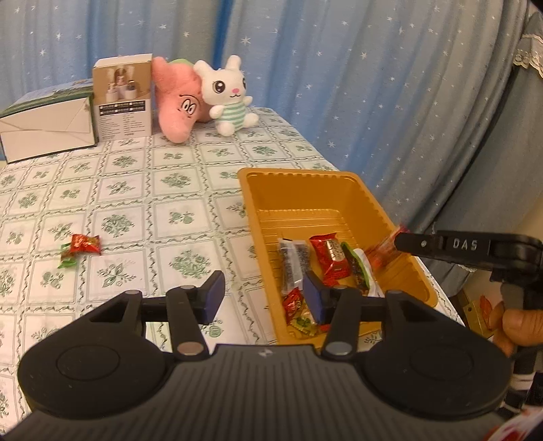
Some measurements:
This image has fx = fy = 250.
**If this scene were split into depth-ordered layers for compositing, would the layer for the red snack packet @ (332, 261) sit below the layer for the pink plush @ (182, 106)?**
no

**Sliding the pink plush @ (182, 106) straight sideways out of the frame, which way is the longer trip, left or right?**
right

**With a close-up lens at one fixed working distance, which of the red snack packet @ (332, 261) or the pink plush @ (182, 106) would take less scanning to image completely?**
the red snack packet

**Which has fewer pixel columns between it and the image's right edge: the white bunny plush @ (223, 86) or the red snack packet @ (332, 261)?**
the red snack packet

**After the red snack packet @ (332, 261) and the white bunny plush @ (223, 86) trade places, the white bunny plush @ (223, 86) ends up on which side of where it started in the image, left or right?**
right

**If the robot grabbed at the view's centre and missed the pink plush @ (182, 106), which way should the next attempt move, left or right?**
left

